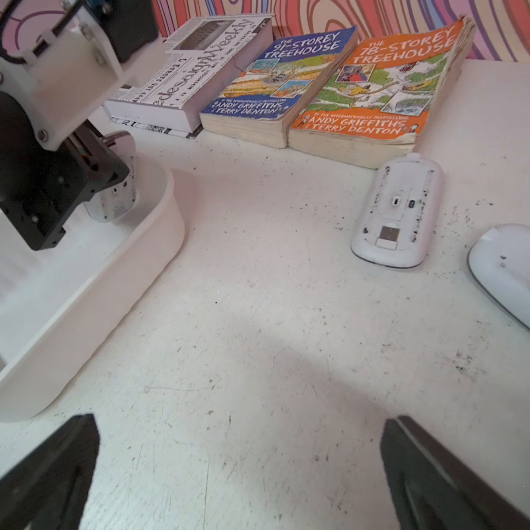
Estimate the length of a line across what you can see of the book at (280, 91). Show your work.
Physical size ≈ 20.8 cm
Edges: (235, 137), (343, 29)
Size in the image = sqrt((343 - 235)^2 + (137 - 29)^2) = 153 px
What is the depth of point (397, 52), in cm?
35.8
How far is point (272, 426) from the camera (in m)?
0.200
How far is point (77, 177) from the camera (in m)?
0.185
